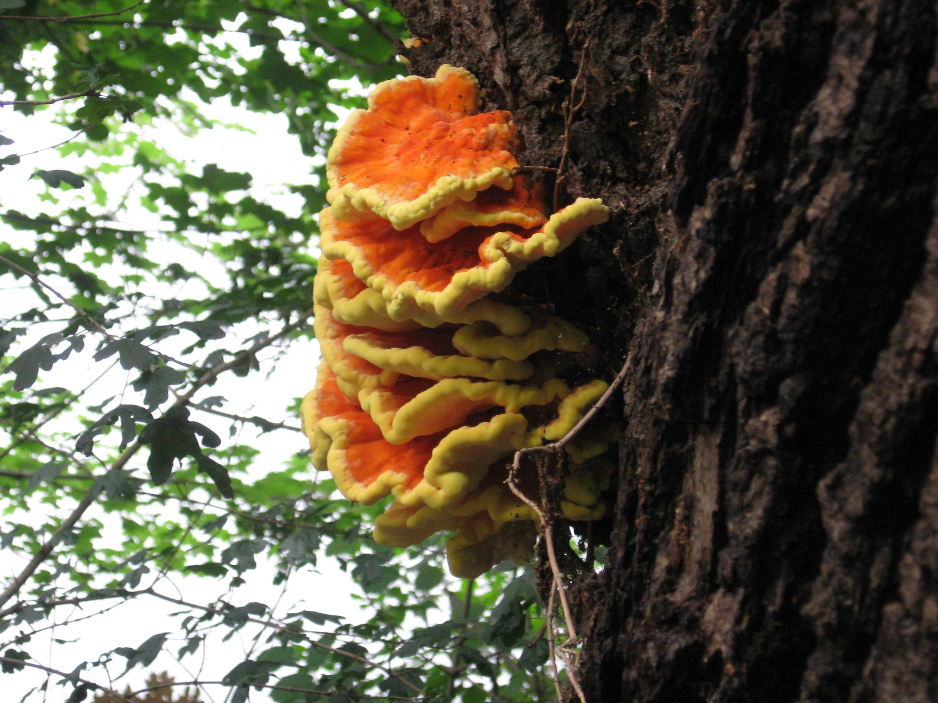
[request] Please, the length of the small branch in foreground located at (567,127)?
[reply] Roughly 12.6 centimeters
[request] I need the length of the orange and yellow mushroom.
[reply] Roughly 36.8 centimeters
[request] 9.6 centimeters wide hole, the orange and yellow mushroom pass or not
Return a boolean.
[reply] False
